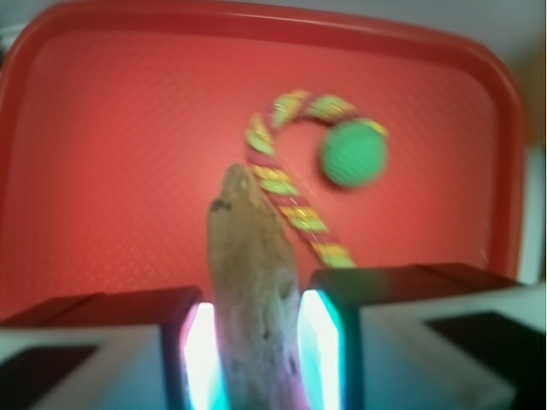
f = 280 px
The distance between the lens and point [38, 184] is 20.9cm.
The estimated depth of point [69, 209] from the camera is 20.7cm.
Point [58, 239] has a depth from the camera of 20.6cm.
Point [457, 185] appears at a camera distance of 20.0cm.
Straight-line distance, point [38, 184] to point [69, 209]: 3.5cm.
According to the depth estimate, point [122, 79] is 21.1cm from the camera.
